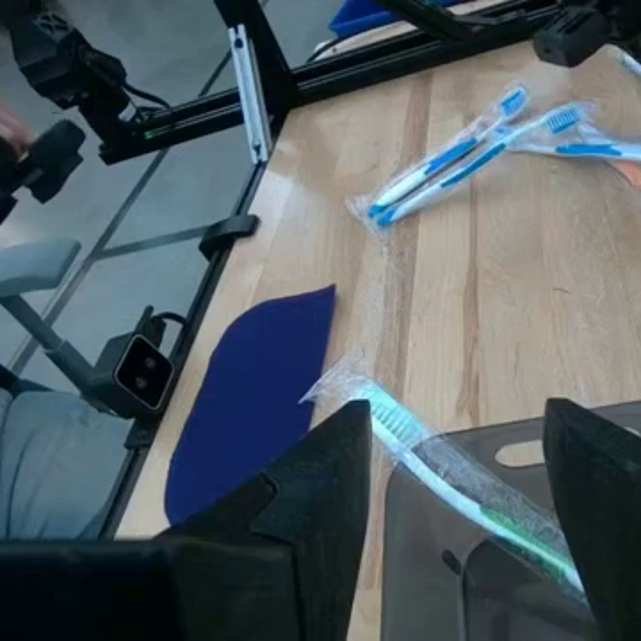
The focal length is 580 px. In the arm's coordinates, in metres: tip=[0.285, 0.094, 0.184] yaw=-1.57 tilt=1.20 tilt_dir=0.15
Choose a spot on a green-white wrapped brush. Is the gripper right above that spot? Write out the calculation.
Green-white wrapped brush: pixel (451, 478)
Where the gripper would land: below the image
Gap right in the image ≈ -0.029 m
Gap up in the image ≈ 0.052 m
Image right, in the arm's axes = (cos(yaw), sin(yaw)) = (cos(-1.57), sin(-1.57)) = (0.001, -1.000)
Image up, in the arm's axes = (-sin(yaw), cos(yaw)) = (1.000, 0.001)
Move = gap right * image right + gap up * image up = -0.029 * (0.001, -1.000) + 0.052 * (1.000, 0.001) = (0.052, 0.029) m
New position = tip + move = (0.285, 0.094) + (0.052, 0.029) = (0.337, 0.123) m
Length of the move = sqrt(0.052^2 + 0.029^2) = 0.060 m
Lined up (within 0.02 m)? 0.060 >= 0.02, so no
